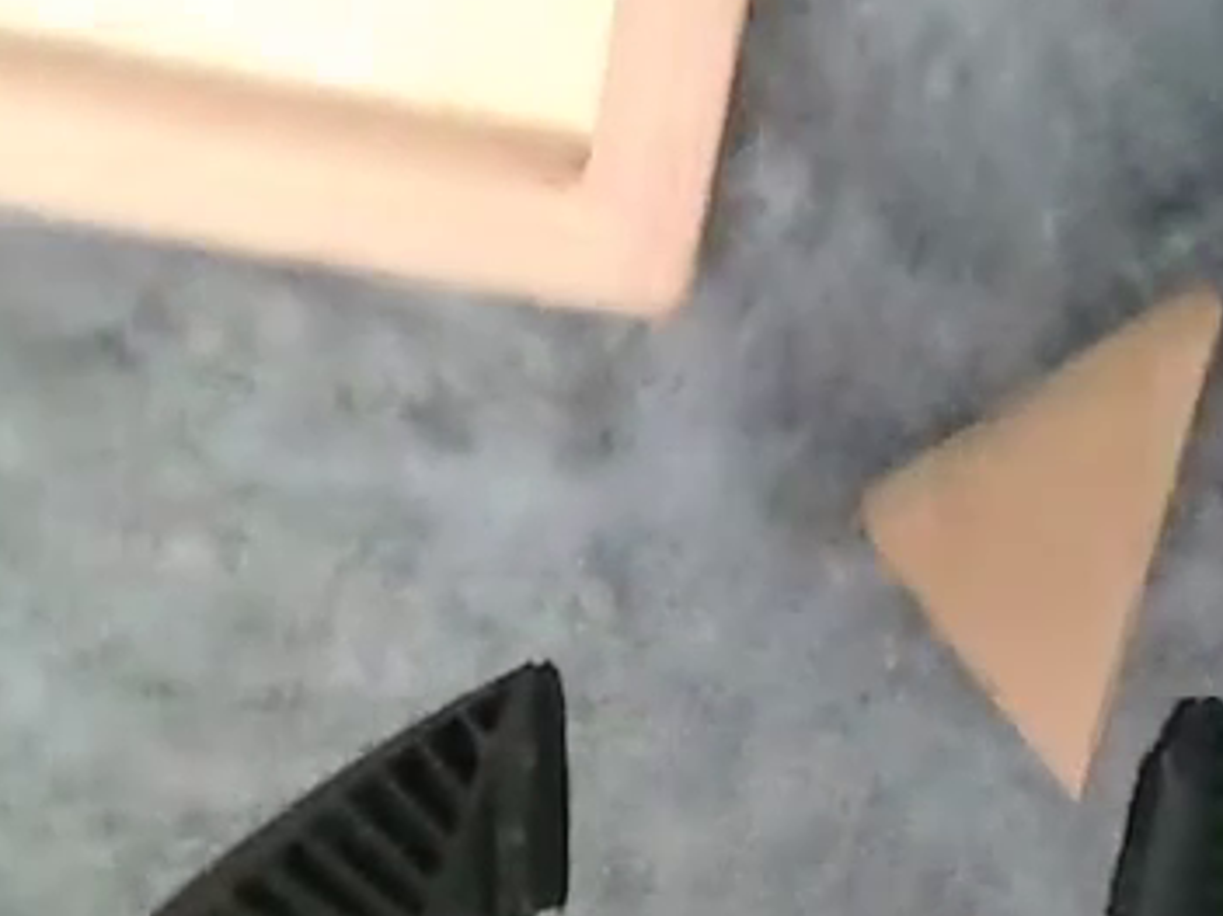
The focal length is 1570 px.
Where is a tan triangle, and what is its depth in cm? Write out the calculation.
Location: (1043, 538)
Edge pixels: (902, 467), (1158, 546)
Size in the image = √((1158 − 902)² + (546 − 467)²) = 268 px
Actual size ≈ 2.3 cm
Distance from the camera = focal length × actual size / size in the image = 1570 × 2.3 / 268 = 13.5 cm
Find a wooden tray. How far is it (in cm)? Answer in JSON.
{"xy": [688, 57], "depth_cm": 12.1}
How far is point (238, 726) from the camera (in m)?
0.158
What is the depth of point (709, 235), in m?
0.136
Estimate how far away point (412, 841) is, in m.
0.107
